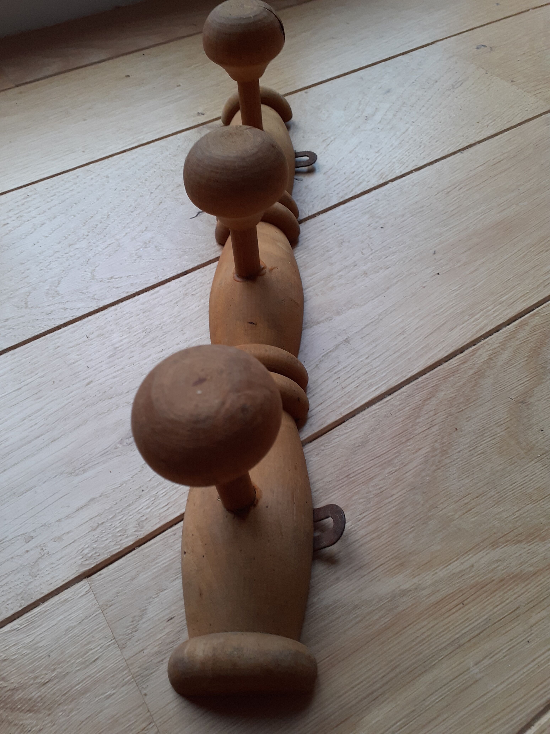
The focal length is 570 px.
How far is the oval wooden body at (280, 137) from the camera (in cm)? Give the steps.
Endpoints: (232, 118), (292, 189)
Actual span ~ 6.8 cm
Span in pixels = sqrt((292 - 232)**2 + (189 - 118)**2) = 93 px
Depth = focal length * actual span / span in pixels = 570 * 6.8 / 93 = 41.7 cm
